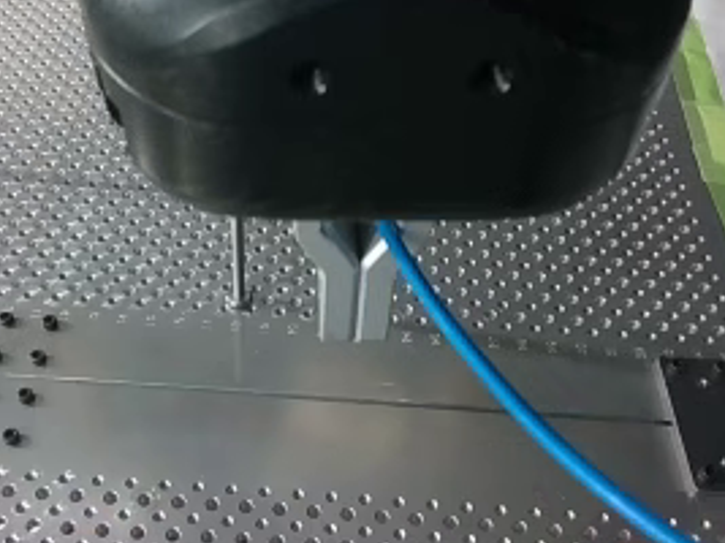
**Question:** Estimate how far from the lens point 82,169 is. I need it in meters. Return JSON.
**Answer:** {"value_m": 0.665}

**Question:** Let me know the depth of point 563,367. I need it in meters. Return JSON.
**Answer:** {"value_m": 0.575}

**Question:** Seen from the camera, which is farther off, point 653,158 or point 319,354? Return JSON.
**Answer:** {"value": "point 653,158"}

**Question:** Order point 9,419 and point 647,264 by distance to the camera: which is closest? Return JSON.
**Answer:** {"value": "point 9,419"}

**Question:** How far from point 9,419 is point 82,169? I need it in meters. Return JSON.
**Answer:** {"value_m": 0.240}

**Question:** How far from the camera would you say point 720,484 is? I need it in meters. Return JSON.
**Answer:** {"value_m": 0.521}

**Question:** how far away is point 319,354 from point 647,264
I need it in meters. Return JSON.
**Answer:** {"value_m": 0.266}

